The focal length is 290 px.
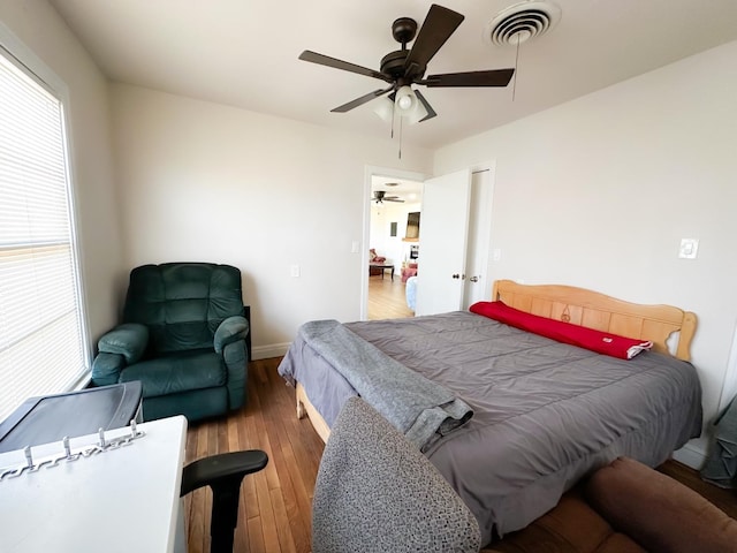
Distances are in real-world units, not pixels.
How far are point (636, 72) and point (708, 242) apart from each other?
1203mm

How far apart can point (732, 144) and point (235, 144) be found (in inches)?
140

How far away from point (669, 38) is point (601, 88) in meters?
0.54

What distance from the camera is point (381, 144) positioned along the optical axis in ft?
11.3

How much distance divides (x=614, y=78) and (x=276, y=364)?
3688 mm

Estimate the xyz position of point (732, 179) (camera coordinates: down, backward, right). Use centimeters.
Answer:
(-55, -167, 207)

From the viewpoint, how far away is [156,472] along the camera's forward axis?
2.32ft

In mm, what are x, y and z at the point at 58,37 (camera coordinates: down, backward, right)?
(-1304, -1608, -1694)

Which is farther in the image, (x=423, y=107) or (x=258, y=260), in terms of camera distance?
(x=258, y=260)

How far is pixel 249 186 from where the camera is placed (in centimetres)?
290

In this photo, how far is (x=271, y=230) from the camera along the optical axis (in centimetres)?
305

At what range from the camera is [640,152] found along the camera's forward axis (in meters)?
2.02

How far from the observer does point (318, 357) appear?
5.69 feet

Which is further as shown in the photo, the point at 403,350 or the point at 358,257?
the point at 358,257

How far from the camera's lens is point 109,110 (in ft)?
7.81

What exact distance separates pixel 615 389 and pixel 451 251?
6.81ft

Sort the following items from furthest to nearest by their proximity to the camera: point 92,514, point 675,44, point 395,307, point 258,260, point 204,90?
point 395,307, point 258,260, point 204,90, point 675,44, point 92,514

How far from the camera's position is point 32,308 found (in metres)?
1.37

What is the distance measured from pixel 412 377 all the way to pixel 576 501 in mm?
764

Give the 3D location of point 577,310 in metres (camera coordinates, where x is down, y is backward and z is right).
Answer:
(0.27, -2.36, 1.67)

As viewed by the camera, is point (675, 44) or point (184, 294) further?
point (184, 294)

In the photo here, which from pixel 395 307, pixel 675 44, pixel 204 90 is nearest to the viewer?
pixel 675 44

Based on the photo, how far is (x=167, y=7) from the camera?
5.11ft
